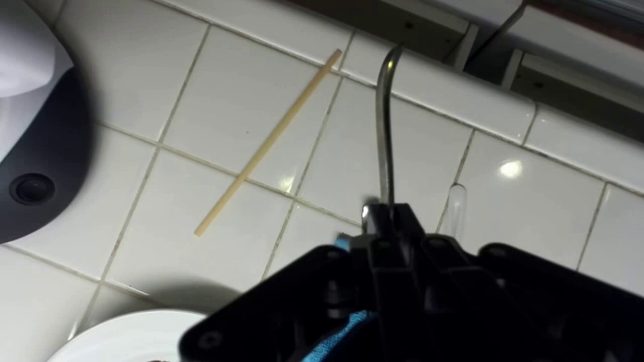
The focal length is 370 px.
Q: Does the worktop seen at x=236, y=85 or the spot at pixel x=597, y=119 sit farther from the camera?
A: The spot at pixel x=597, y=119
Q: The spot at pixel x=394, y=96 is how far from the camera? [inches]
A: 11.3 inches
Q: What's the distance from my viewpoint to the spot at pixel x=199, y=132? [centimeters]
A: 28.3 centimeters
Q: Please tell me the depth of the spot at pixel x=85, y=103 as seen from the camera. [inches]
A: 10.5 inches
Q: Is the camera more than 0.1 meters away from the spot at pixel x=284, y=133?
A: Yes
